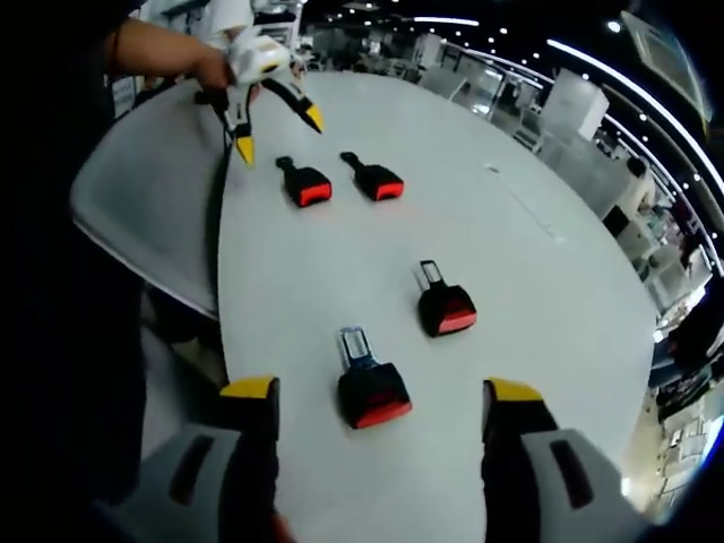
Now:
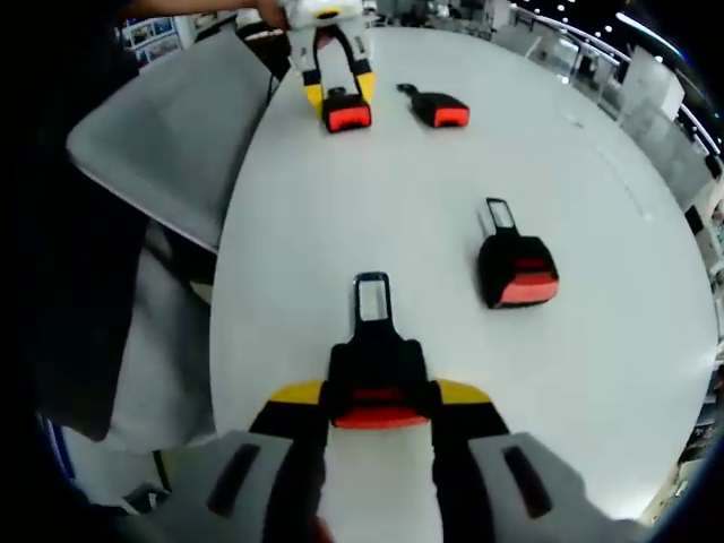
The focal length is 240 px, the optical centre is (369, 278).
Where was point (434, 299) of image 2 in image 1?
[394, 337]
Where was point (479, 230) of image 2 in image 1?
[417, 286]
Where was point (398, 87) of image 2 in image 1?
[341, 156]
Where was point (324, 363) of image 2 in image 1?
[329, 392]
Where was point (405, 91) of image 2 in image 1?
[348, 161]
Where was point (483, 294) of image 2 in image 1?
[425, 329]
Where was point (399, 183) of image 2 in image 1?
[356, 254]
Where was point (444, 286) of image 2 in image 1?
[398, 328]
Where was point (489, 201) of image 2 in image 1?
[422, 264]
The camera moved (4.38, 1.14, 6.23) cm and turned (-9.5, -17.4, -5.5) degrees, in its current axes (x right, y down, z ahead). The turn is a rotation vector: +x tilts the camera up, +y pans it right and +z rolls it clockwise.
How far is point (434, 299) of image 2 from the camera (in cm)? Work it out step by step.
Same point in image 1: (394, 337)
Lens distortion: small
With the camera's turn undone = (394, 337) rotated by (9.5, 17.4, 5.5) degrees = (466, 305)
Parallax in x = 466 − 434 = 32 px
Pixels from centre = 466 − 369 = 97 px
Depth = (focal length × move right − pixels from centre × move ahead) / parallax = (240 × 4.38 − 97 × 6.23) / 32 = (1051.2 − 604.31) / 32 = 446.89 / 32 = 14.0 cm
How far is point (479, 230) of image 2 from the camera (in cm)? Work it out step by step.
Same point in image 1: (417, 286)
Lens distortion: too large to triangulate
Depth by eye ≈ 16.9 cm
